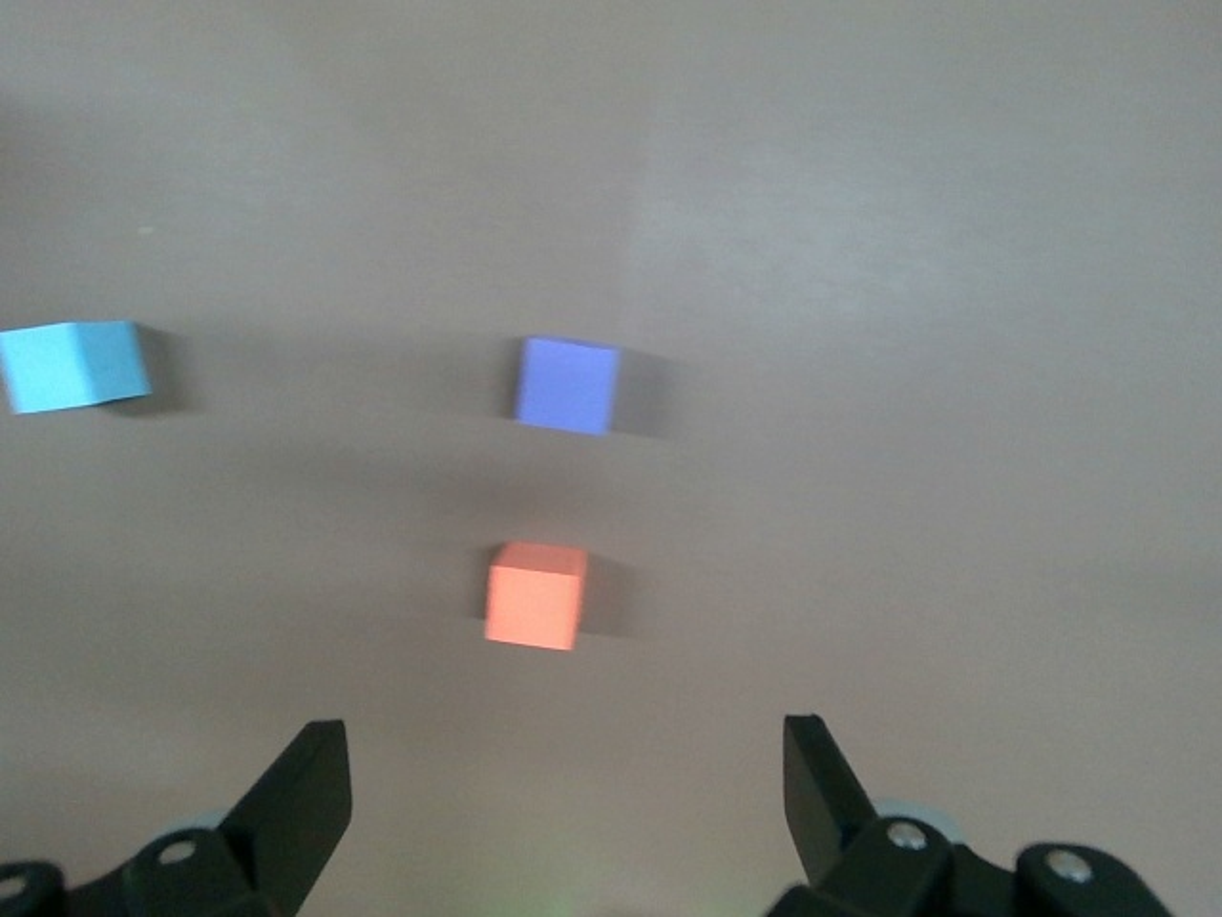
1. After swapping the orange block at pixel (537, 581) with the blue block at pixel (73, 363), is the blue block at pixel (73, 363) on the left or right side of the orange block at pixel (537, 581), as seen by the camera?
Right.
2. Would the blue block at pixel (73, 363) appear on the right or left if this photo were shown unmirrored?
Left.
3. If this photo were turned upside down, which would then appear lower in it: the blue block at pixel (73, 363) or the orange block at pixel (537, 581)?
The blue block.
